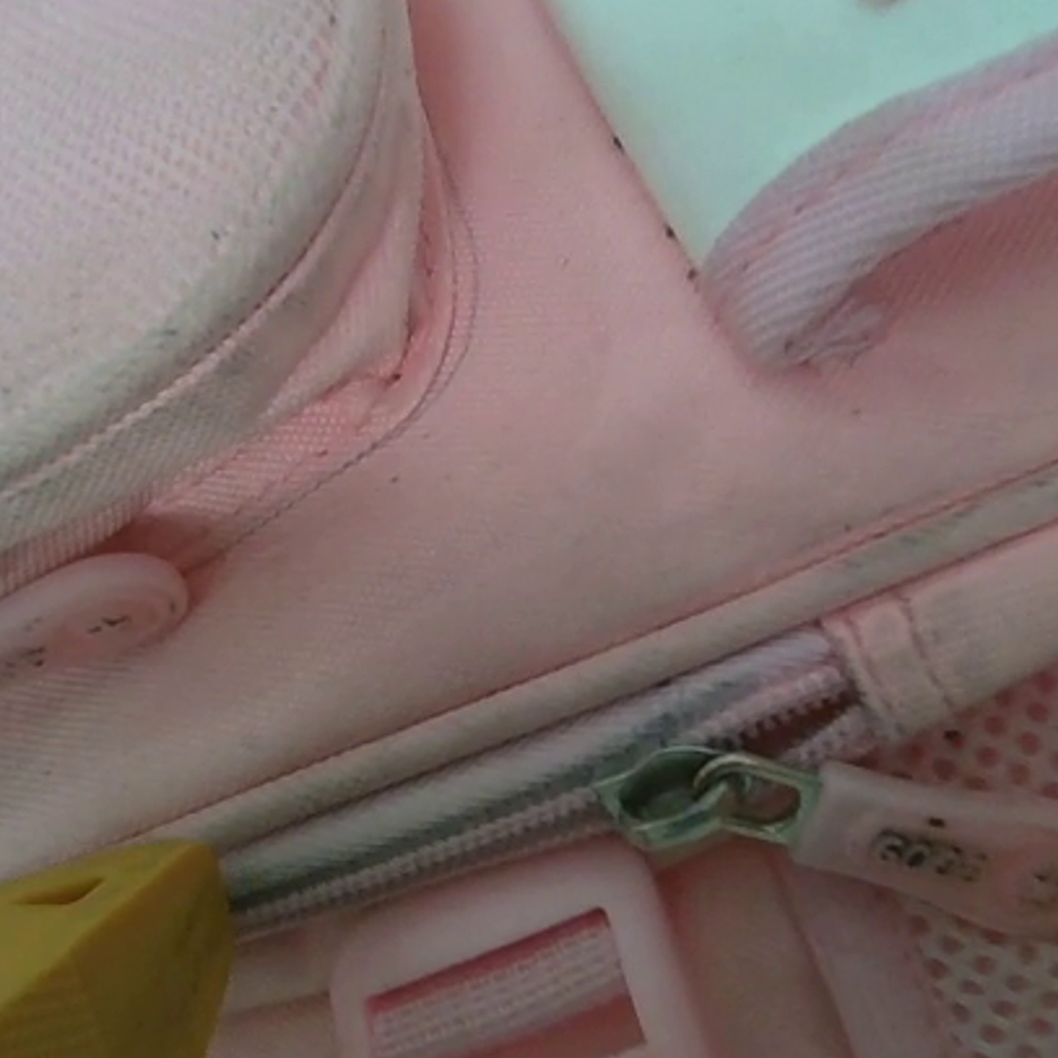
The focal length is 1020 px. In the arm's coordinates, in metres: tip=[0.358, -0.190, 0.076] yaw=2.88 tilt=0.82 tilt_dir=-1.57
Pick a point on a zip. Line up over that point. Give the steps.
Zip: at (458, 838)
Where the gripper would land: (665, 875)
Offset right in the picture: about -0.018 m
Offset up in the picture: about 0.002 m
Picture right, in the arm's axes = (cos(yaw), sin(yaw)) = (cos(2.88), sin(2.88)) = (-0.966, 0.259)
Picture up, in the arm's axes = (-sin(yaw), cos(yaw)) = (-0.259, -0.966)
Move = offset right * picture right + offset up * picture up = -0.018 * (-0.966, 0.259) + 0.002 * (-0.259, -0.966) = (0.017, -0.007) m
New position = tip + move = (0.358, -0.190) + (0.017, -0.007) = (0.375, -0.197) m
Length of the move = sqrt(0.017^2 + (-0.007)^2) = 0.018 m
Lined up to begin with (within 0.02 m)? 0.018 < 0.02, so yes
